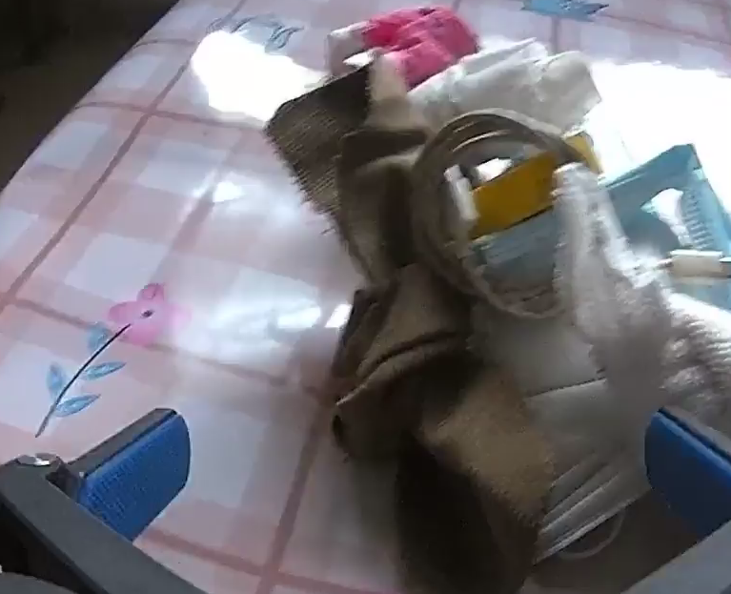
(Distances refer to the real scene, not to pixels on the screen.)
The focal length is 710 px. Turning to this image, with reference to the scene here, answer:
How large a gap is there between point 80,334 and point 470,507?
144 mm

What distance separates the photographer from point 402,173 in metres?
0.23

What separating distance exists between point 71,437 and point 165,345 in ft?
0.15

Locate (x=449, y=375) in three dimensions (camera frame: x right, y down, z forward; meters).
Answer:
(0.024, 0.023, 0.205)

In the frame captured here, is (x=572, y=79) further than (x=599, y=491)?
Yes

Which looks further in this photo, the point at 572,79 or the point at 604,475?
the point at 572,79

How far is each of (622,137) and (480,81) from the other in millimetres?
102

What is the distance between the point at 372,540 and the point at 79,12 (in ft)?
4.04

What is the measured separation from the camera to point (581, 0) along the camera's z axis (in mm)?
423

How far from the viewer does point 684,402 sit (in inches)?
7.12

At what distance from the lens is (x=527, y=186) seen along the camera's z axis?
8.36 inches

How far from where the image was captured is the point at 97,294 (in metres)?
0.25

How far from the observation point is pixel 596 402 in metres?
0.20

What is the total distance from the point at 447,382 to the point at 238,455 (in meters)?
0.07

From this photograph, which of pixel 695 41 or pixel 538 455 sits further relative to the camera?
pixel 695 41

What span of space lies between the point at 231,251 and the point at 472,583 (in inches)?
5.95

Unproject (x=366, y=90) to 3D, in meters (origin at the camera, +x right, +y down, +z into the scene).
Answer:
(0.000, -0.074, 0.250)

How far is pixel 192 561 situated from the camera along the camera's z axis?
18.9 cm

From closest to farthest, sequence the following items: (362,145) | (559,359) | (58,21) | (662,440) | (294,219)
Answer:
(662,440)
(559,359)
(362,145)
(294,219)
(58,21)

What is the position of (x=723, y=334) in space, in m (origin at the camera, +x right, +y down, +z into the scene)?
(0.096, 0.011, 0.175)

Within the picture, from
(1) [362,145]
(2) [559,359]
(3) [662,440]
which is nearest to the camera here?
(3) [662,440]

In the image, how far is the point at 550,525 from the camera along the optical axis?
0.19 meters

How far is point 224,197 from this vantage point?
0.29m
